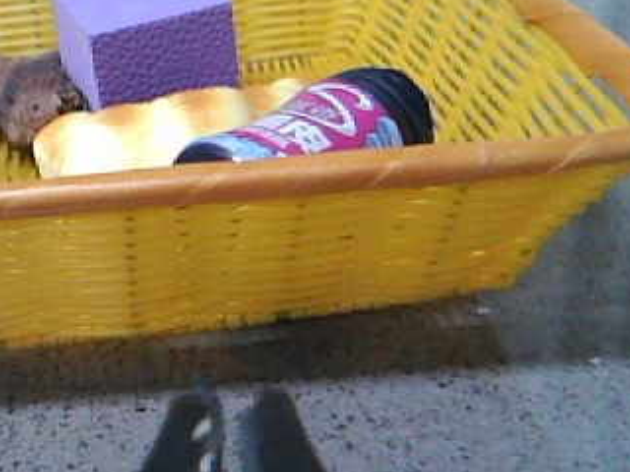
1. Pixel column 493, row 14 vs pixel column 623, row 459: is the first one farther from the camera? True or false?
True
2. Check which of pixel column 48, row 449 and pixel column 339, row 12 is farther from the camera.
That's pixel column 339, row 12.
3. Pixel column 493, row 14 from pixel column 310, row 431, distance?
It comes to 6.5 inches.
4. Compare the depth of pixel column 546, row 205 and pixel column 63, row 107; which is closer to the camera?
Pixel column 546, row 205 is the nearer one.
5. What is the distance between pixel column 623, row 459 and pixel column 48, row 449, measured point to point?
Somewhere around 5.8 inches.
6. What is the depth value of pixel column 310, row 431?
The depth is 10.2 inches.
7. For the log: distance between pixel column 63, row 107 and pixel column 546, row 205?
~7.9 inches
